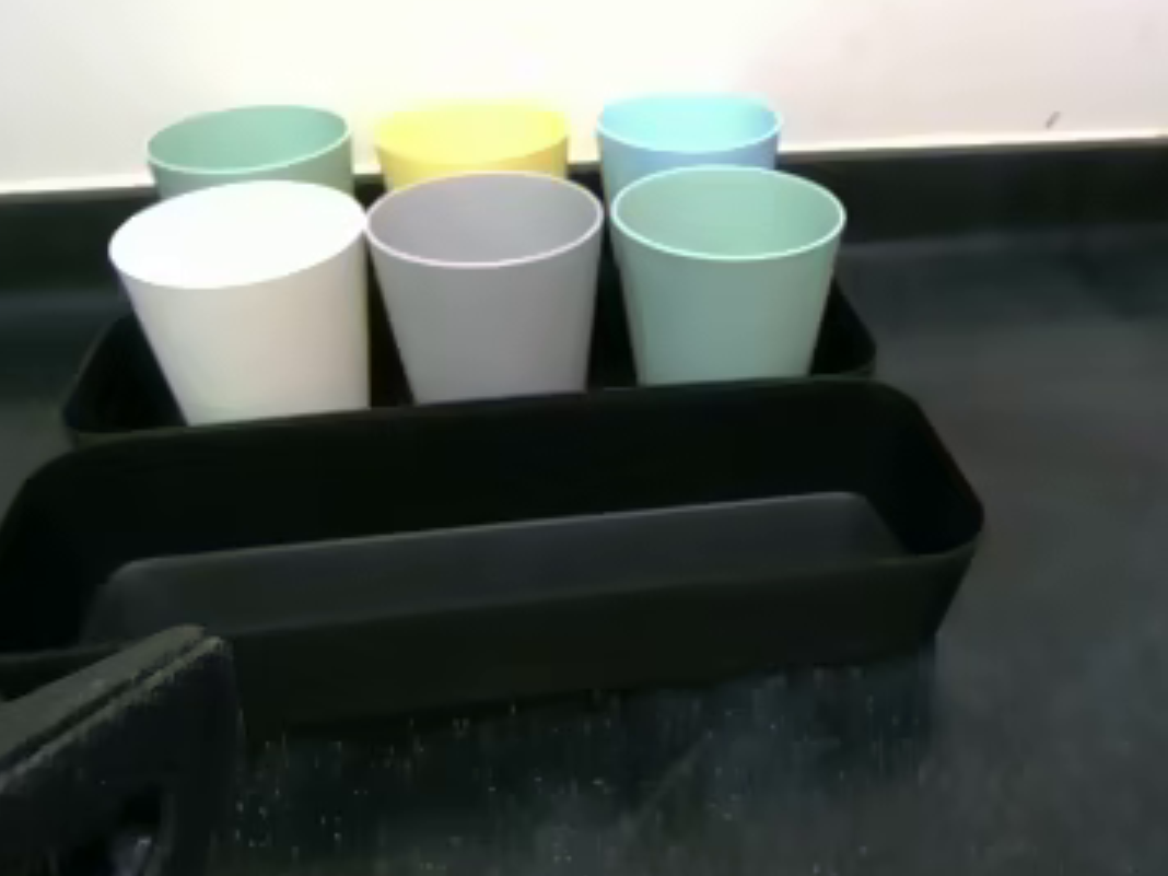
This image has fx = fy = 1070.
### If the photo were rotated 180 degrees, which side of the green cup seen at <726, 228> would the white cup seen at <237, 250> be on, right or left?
right

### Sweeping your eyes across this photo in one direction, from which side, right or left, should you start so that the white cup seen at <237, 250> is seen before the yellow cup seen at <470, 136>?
left

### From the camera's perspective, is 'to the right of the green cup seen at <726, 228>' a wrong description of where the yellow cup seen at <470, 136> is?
yes

